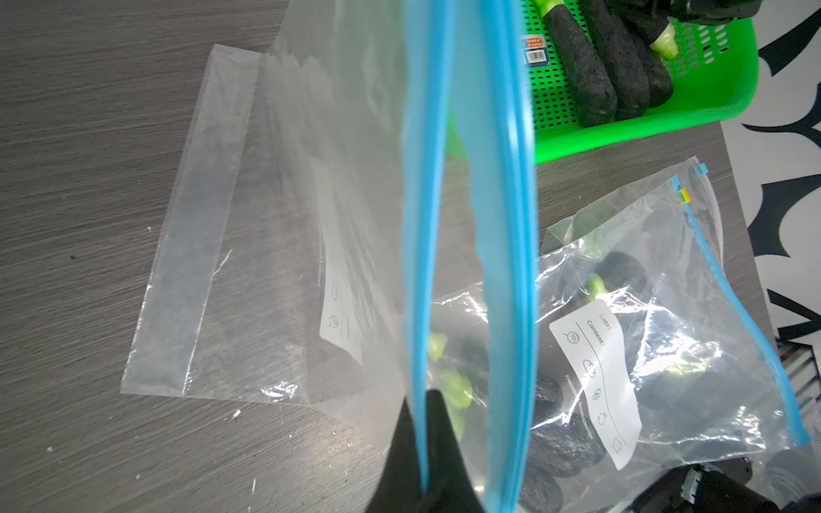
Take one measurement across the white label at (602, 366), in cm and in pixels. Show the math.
True size ≈ 12.7 cm
Edges: (577, 309), (636, 442)
Size in pixels = sqrt((636 - 577)^2 + (442 - 309)^2) = 145 px
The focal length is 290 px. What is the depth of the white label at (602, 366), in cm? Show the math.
Depth = focal length * true size / size in pixels = 290 * 12.7 / 145 = 25.4 cm
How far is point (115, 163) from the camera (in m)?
0.214
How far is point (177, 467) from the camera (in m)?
0.216
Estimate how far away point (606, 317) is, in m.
0.236
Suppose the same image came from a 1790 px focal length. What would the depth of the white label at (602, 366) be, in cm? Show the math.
Depth = focal length * true size / size in pixels = 1790 * 12.7 / 145 = 156.8 cm
